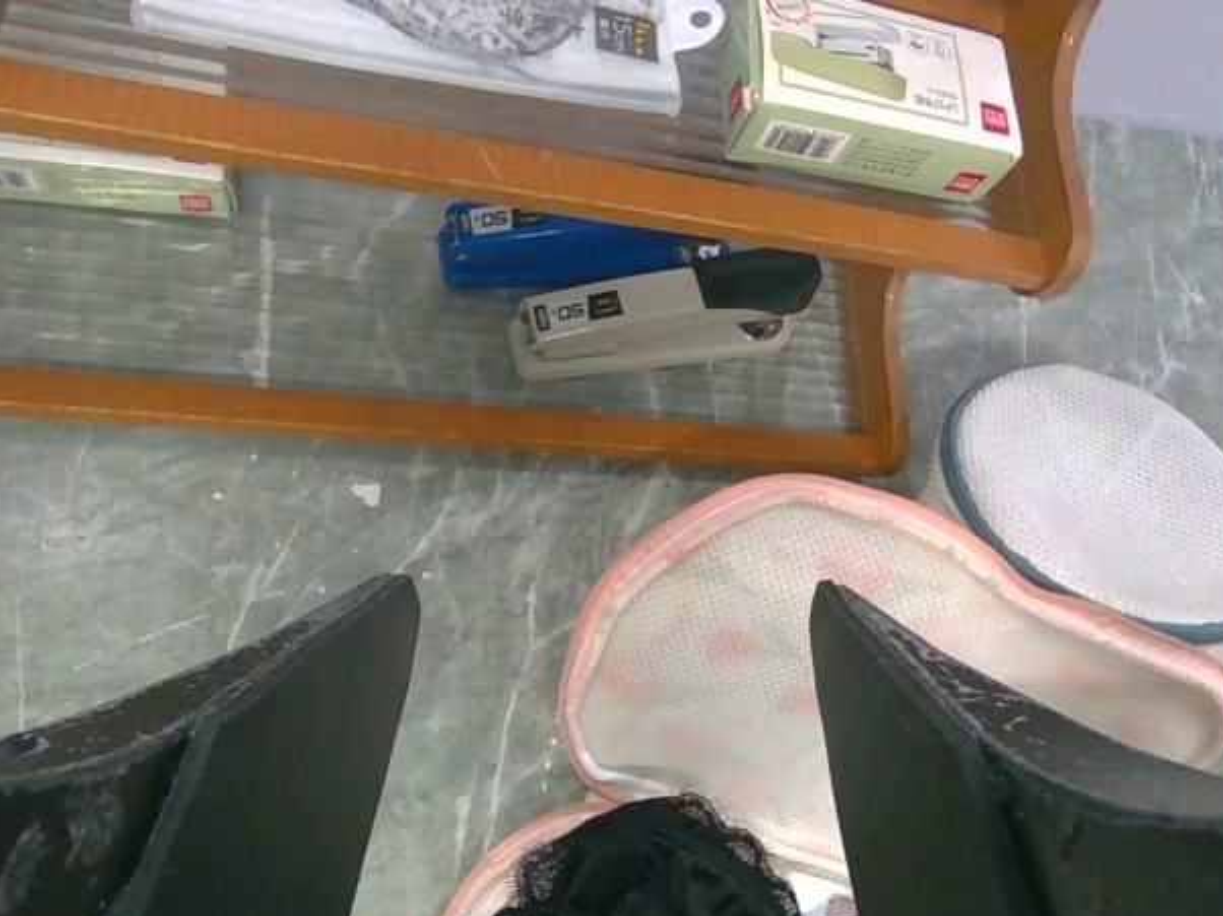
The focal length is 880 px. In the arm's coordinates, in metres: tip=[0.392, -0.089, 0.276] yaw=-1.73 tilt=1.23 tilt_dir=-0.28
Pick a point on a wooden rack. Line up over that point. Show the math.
Wooden rack: at (305, 120)
Going straight down, the gripper lands at: (450, 714)
Error right in the image ≈ -0.074 m
Error up in the image ≈ 0.163 m
Image right, in the arm's axes = (cos(yaw), sin(yaw)) = (cos(-1.73), sin(-1.73)) = (-0.159, -0.987)
Image up, in the arm's axes = (-sin(yaw), cos(yaw)) = (0.987, -0.159)
Move = error right × image right + error up × image up = -0.074 × (-0.159, -0.987) + 0.163 × (0.987, -0.159) = (0.173, 0.047) m
Target = tip + move = (0.392, -0.089) + (0.173, 0.047) = (0.565, -0.042) m
Length of the move = √(0.173² + 0.047²) = 0.179 m
Lined up already (within 0.02 m)? 0.179 ≥ 0.02, so no
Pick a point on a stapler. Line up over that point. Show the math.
Stapler: at (705, 313)
Going straight down, the gripper lands at: (450, 714)
Error right in the image ≈ 0.098 m
Error up in the image ≈ 0.183 m
Image right, in the arm's axes = (cos(yaw), sin(yaw)) = (cos(-1.73), sin(-1.73)) = (-0.159, -0.987)
Image up, in the arm's axes = (-sin(yaw), cos(yaw)) = (0.987, -0.159)
Move = error right × image right + error up × image up = 0.098 × (-0.159, -0.987) + 0.183 × (0.987, -0.159) = (0.165, -0.126) m
Target = tip + move = (0.392, -0.089) + (0.165, -0.126) = (0.557, -0.215) m
Length of the move = √(0.165² + (-0.126)²) = 0.208 m
Lined up already (within 0.02 m)? 0.208 ≥ 0.02, so no
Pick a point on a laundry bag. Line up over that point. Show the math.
Laundry bag: at (1083, 476)
Going straight down, the gripper lands at: (450, 714)
Error right in the image ≈ 0.272 m
Error up in the image ≈ 0.110 m
Image right, in the arm's axes = (cos(yaw), sin(yaw)) = (cos(-1.73), sin(-1.73)) = (-0.159, -0.987)
Image up, in the arm's axes = (-sin(yaw), cos(yaw)) = (0.987, -0.159)
Move = error right × image right + error up × image up = 0.272 × (-0.159, -0.987) + 0.110 × (0.987, -0.159) = (0.065, -0.286) m
Target = tip + move = (0.392, -0.089) + (0.065, -0.286) = (0.457, -0.375) m
Length of the move = √(0.065² + (-0.286)²) = 0.293 m
Lined up already (within 0.02 m)? 0.293 ≥ 0.02, so no
